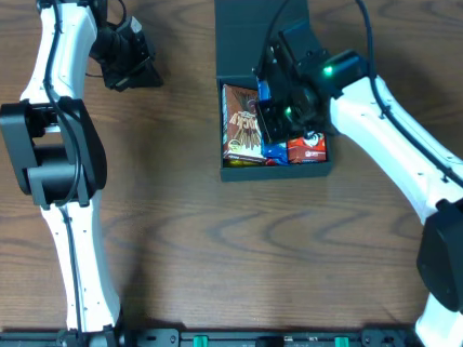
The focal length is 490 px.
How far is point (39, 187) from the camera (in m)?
0.592
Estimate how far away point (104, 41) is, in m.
0.774
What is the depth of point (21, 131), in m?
0.557
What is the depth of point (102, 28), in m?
0.741
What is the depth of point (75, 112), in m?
0.555
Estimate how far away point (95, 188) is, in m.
0.605
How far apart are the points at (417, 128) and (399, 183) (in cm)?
6.0
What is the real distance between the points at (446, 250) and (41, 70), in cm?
49.5
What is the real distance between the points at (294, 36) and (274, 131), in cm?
15.1
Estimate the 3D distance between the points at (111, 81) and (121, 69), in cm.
3.5
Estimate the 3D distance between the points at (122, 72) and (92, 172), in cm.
29.5
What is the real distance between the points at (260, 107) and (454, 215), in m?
0.354
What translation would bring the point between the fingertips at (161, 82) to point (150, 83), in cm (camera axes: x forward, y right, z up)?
-3.3, -1.3, -0.7
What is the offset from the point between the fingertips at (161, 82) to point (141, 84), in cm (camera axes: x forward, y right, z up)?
-5.7, -2.5, -1.2
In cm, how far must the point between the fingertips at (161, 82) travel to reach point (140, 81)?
6.7
